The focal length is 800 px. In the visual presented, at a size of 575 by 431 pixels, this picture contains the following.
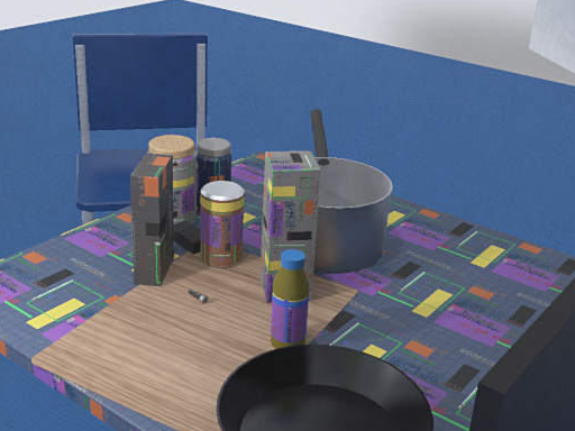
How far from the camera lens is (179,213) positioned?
1331 mm

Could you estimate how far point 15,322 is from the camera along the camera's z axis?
3.574 feet

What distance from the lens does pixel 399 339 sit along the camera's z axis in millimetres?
1102

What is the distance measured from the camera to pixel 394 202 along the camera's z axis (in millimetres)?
1498

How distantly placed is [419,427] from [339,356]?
141 mm

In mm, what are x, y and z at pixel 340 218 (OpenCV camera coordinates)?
(80, 4, 1207)

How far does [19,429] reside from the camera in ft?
6.951

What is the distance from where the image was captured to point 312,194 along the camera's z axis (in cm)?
109.8

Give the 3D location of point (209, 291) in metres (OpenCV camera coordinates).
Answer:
(-0.115, 0.112, 1.185)

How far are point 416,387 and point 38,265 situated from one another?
616mm

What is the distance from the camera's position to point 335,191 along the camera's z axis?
1398mm

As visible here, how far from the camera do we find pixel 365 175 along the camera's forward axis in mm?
1360

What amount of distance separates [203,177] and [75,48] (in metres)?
1.311

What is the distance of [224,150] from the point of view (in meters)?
1.358

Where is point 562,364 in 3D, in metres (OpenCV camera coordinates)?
(0.241, 0.131, 0.713)

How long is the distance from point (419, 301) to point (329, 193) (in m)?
0.292

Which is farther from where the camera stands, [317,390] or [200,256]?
[200,256]

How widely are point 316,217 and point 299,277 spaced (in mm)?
124

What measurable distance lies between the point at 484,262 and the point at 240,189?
41.7 cm
